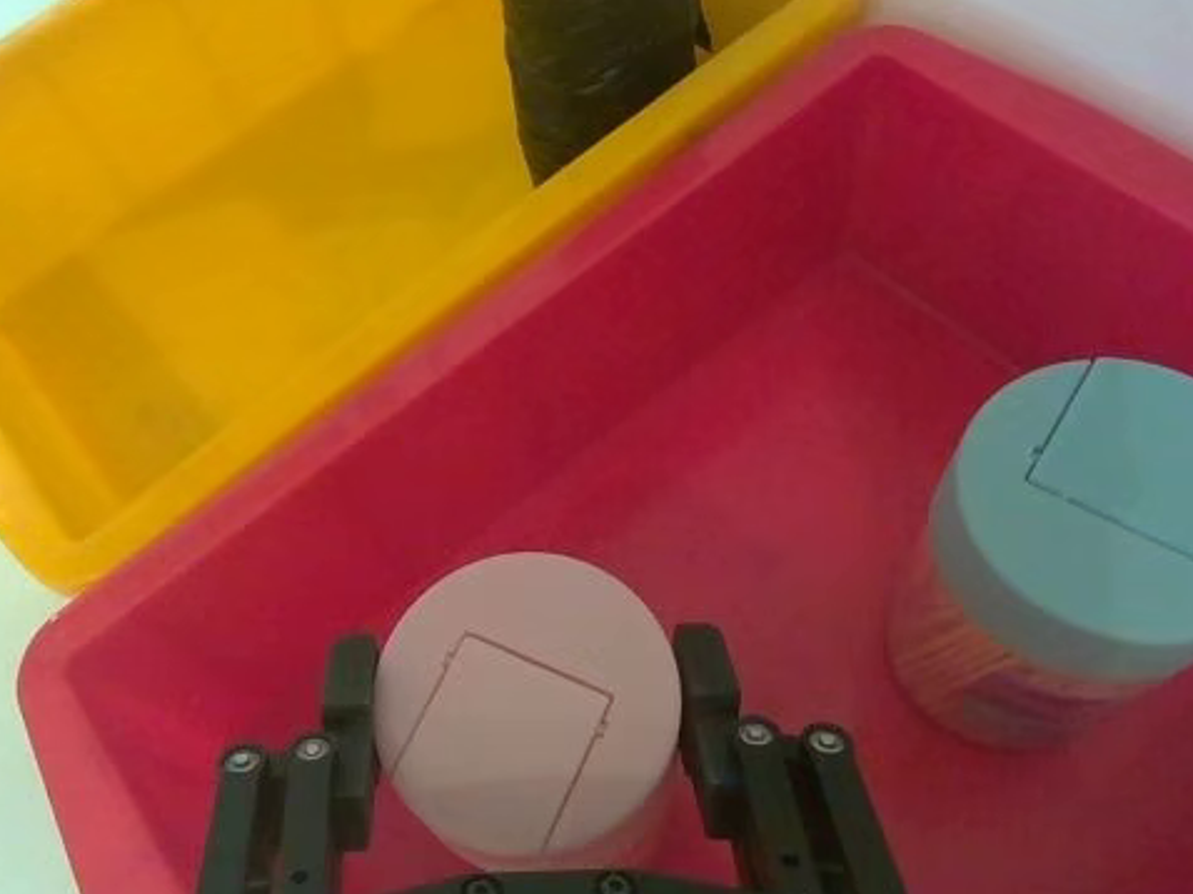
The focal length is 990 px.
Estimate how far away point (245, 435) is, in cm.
20.3
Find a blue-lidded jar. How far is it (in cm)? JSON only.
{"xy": [1096, 513], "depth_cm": 14.7}
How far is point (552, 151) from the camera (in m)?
0.257
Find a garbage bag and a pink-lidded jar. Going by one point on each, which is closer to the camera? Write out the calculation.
Garbage bag: pixel (597, 13), depth: about 21.8 cm
Pink-lidded jar: pixel (510, 760), depth: about 15.6 cm
Compare the depths: 15.6 < 21.8
Answer: pink-lidded jar
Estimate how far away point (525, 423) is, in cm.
23.3
